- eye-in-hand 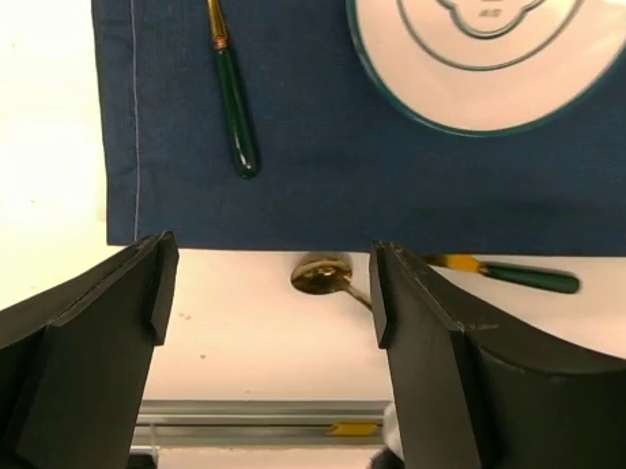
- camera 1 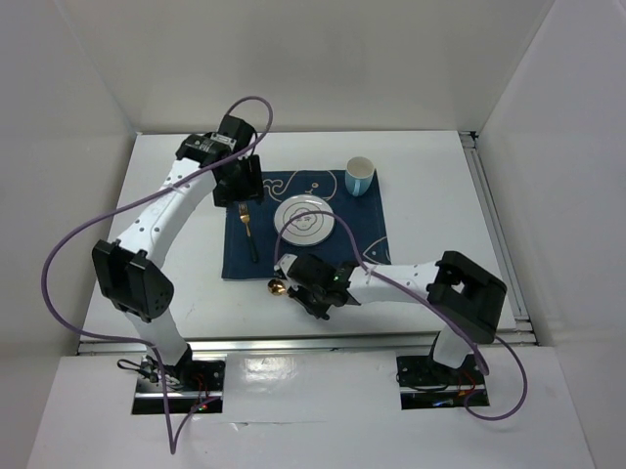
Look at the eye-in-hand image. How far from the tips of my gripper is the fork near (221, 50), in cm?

Approximately 18.8 centimetres

